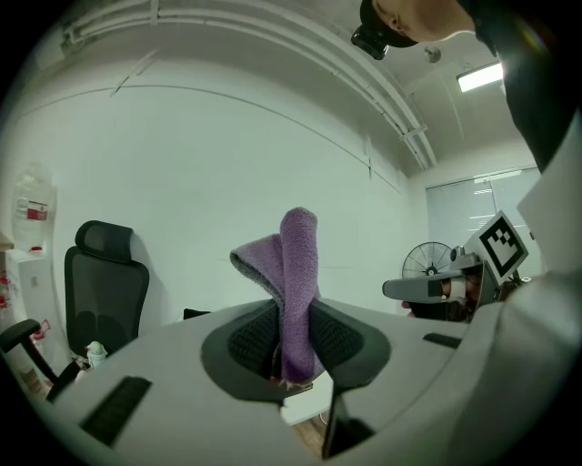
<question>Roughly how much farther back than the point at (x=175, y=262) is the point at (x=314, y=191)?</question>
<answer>0.387 m, approximately.</answer>
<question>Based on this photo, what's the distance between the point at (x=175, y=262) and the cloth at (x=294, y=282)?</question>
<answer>The distance is about 0.742 m.</answer>
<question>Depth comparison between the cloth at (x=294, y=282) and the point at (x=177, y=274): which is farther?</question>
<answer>The point at (x=177, y=274), by depth.</answer>
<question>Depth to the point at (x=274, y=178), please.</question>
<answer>Looks like 0.807 m.</answer>
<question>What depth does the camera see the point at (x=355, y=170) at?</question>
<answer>That's 1.171 m.</answer>
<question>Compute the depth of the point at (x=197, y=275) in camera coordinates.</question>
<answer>Looks like 0.599 m.</answer>
